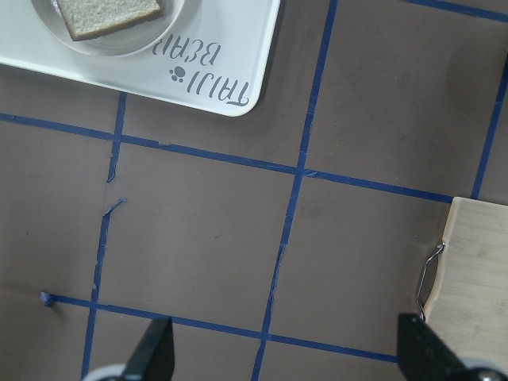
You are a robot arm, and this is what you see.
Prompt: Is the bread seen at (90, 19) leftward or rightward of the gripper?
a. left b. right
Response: a

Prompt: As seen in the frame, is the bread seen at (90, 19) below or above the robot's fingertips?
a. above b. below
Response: a

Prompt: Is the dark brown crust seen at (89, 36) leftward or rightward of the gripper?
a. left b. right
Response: a

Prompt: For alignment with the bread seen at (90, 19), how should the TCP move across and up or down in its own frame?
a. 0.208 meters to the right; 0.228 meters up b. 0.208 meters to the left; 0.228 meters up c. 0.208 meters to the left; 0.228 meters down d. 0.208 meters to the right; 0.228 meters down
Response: b

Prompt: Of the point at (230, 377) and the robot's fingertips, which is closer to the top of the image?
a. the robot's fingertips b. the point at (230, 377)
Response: a

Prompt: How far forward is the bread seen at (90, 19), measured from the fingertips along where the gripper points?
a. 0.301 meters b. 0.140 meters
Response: a

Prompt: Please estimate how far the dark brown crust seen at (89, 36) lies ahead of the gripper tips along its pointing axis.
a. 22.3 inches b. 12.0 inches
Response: b

